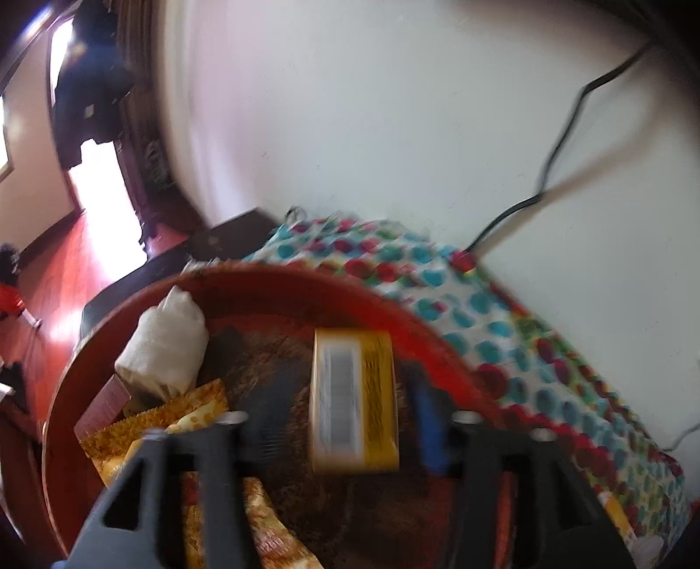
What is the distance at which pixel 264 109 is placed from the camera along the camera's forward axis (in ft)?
1.35

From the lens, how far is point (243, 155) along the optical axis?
1.862ft

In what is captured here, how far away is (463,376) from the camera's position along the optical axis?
0.511ft

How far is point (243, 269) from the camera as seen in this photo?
0.653 ft

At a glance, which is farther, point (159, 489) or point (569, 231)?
point (569, 231)

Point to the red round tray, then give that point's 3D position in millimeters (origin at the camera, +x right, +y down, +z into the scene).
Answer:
(306, 280), at (-32, -13, 203)

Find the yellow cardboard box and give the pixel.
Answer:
(353,401)

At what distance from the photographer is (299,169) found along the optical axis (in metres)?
0.43

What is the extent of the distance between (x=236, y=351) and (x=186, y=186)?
159.4 centimetres

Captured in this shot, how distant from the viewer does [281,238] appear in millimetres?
373

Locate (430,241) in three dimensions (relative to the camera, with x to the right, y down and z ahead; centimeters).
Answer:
(9.7, -6.7, 30.8)

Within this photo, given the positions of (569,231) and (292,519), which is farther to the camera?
(569,231)

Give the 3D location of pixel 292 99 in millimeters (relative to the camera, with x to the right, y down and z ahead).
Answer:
(-94, -325, 348)

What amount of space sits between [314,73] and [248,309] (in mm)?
343

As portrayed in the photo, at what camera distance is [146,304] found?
17.4 cm

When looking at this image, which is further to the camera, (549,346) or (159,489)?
(549,346)

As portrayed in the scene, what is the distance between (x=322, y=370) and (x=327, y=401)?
12 millimetres

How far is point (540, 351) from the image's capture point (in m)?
0.21

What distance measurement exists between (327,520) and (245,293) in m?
0.18
